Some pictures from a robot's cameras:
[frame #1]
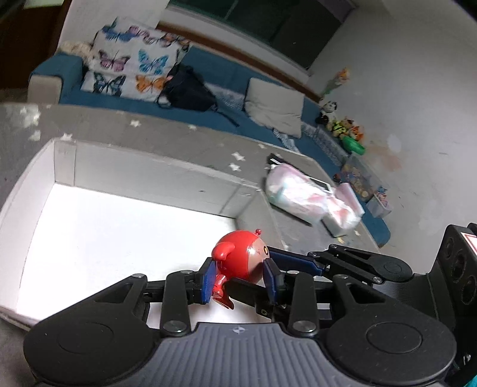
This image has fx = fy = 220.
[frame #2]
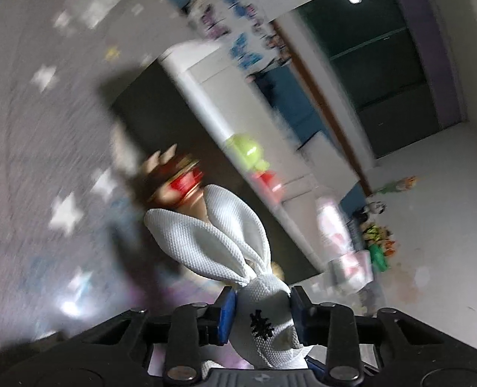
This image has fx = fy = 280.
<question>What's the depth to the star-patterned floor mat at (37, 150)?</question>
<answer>Approx. 15cm.</answer>
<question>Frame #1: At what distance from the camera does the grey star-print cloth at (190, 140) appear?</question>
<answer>Approx. 44cm.</answer>
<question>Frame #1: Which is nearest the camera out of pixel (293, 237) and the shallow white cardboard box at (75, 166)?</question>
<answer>The shallow white cardboard box at (75, 166).</answer>
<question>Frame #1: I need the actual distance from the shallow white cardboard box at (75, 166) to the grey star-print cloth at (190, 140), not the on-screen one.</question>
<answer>Approx. 27cm.</answer>
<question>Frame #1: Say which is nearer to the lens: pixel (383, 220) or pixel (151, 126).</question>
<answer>Pixel (151, 126).</answer>
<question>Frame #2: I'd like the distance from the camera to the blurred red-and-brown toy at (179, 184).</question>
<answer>Approx. 20cm.</answer>
